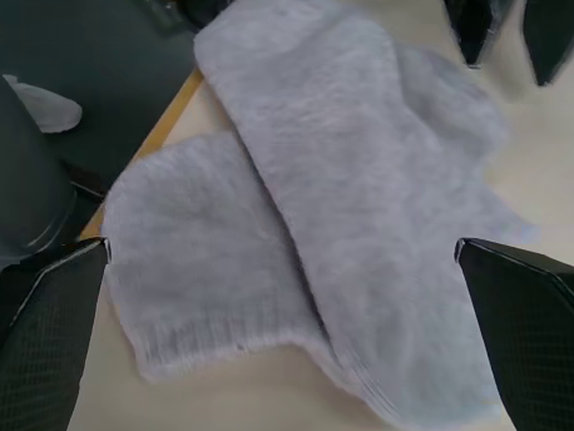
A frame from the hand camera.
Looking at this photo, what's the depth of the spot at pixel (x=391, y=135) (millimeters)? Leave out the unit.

175

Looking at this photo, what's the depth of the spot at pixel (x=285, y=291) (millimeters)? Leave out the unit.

132

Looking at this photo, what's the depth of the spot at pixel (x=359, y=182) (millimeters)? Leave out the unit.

160

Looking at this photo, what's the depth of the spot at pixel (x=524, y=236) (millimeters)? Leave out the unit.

168

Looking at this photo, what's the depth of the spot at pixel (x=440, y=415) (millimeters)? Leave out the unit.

124

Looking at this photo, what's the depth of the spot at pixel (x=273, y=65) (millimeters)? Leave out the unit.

187

